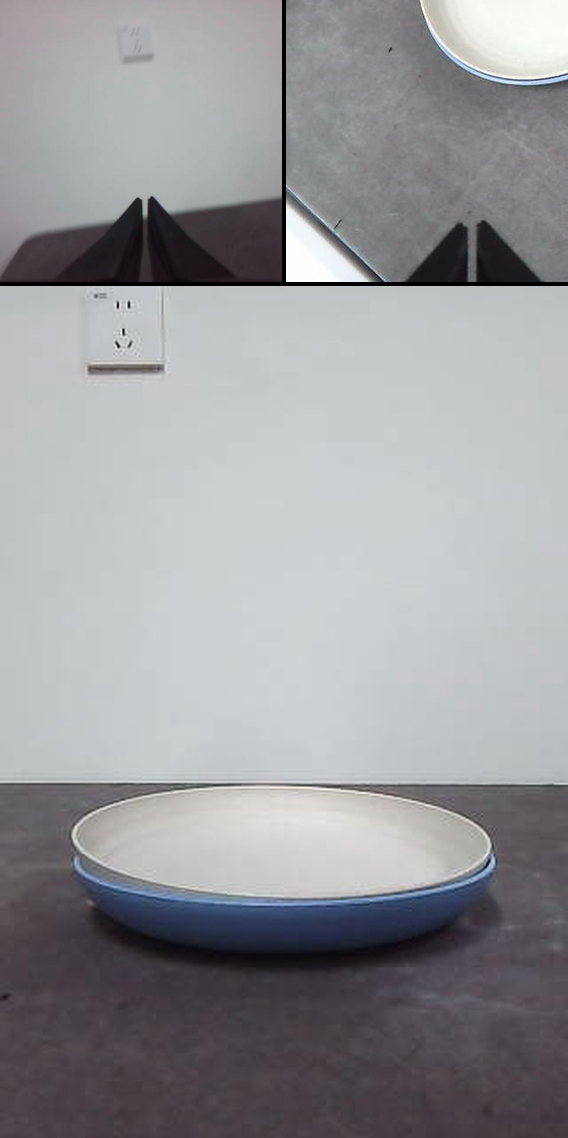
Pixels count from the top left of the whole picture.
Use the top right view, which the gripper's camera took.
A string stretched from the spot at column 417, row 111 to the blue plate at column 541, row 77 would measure 11.3 cm.
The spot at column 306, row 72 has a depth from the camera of 43.8 cm.
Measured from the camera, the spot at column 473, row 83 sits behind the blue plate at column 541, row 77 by 5.3 cm.
